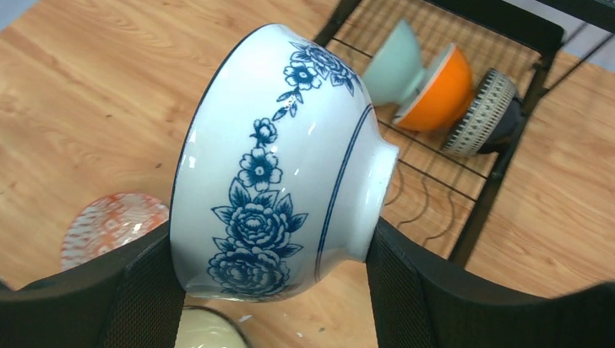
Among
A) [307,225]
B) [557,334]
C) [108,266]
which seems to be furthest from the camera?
[307,225]

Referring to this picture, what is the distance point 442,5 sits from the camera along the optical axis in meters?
0.559

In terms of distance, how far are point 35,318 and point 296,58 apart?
93 millimetres

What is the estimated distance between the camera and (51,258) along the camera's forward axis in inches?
16.48

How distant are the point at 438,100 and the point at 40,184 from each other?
0.501 m

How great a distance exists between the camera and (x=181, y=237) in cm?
10.8

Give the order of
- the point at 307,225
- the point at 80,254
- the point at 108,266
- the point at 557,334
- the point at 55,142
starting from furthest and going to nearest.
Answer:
1. the point at 55,142
2. the point at 80,254
3. the point at 307,225
4. the point at 108,266
5. the point at 557,334

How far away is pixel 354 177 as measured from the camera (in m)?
0.116

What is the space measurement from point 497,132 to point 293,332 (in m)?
0.317

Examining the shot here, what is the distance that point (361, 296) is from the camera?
423 mm

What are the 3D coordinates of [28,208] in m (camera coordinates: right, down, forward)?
(-0.350, 0.043, 0.439)

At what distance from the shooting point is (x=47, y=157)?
46.5cm

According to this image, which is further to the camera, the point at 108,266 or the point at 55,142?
the point at 55,142

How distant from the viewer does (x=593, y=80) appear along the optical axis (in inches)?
22.02

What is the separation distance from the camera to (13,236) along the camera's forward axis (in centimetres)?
42.5

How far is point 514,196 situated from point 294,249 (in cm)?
45.9

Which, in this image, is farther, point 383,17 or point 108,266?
point 383,17

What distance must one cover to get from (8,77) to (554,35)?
787 millimetres

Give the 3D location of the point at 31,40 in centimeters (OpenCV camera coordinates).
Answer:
(-42.4, -20.5, 53.5)

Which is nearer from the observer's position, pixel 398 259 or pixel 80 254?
pixel 398 259

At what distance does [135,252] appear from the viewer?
9.7cm

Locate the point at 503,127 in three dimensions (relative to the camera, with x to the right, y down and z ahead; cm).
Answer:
(21.5, -5.2, 40.5)

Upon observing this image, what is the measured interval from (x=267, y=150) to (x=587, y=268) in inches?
20.00
